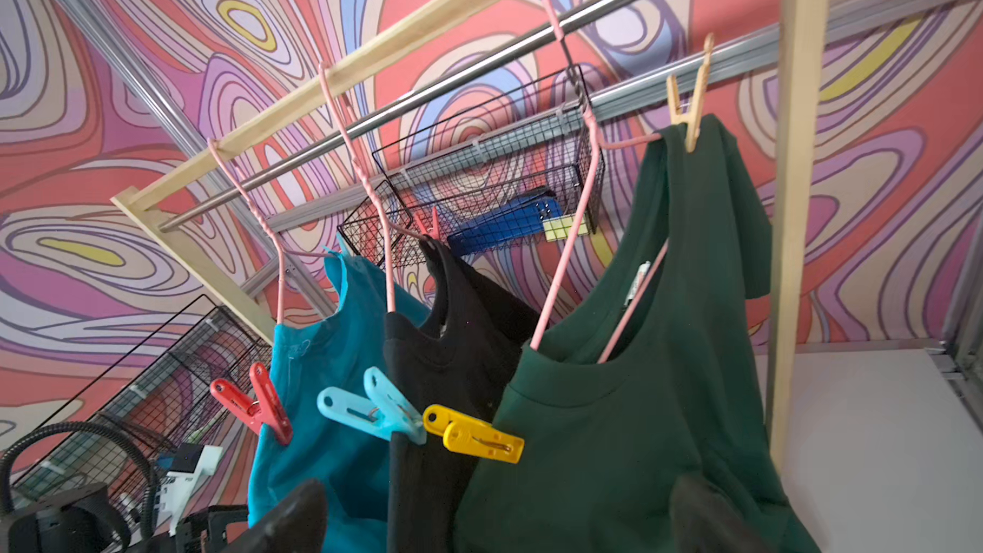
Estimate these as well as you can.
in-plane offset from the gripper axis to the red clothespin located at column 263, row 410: Left 15.2 cm; down 7.4 cm.
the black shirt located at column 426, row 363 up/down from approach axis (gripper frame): Down 5.4 cm.
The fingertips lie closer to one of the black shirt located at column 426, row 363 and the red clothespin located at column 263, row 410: the black shirt.
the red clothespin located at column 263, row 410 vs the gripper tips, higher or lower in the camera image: Higher.
